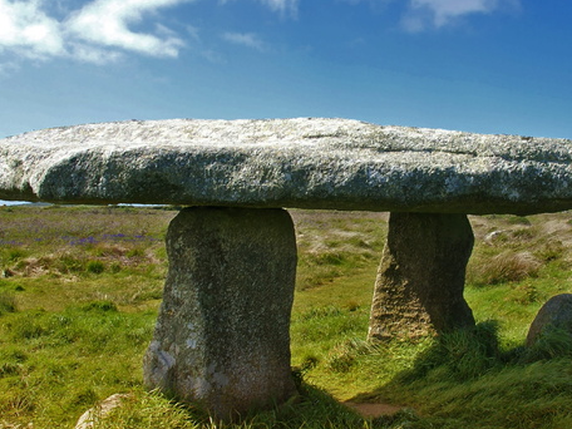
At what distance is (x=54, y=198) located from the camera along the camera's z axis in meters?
4.53

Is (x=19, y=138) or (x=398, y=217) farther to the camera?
(x=398, y=217)

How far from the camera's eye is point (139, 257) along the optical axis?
18923 millimetres

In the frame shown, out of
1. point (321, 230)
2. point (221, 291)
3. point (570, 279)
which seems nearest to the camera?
point (221, 291)

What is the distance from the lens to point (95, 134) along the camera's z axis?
5.45 meters

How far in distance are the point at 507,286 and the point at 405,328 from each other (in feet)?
18.7

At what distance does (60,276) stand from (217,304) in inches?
466

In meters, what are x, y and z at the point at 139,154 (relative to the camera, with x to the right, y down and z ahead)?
(-1.04, -0.43, 4.37)

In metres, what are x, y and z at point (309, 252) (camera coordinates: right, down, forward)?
(0.77, 1.24, 19.39)

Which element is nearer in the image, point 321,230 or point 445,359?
point 445,359

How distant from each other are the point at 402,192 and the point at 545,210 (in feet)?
5.57

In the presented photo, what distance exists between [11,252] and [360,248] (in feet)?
35.7

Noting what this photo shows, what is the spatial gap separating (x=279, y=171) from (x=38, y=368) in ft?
17.0

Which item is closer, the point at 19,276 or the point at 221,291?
the point at 221,291

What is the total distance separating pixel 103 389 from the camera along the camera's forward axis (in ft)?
21.5

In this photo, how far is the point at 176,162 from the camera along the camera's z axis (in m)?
4.37

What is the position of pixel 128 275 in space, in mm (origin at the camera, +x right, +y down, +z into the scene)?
(-4185, 1625, 16406)

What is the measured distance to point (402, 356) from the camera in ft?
23.7

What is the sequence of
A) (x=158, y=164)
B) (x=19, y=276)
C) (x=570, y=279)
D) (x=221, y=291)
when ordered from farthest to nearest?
1. (x=19, y=276)
2. (x=570, y=279)
3. (x=221, y=291)
4. (x=158, y=164)

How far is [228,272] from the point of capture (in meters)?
5.14

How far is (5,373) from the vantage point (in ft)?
25.2

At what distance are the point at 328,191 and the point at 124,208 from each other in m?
52.1

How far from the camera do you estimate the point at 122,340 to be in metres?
9.15
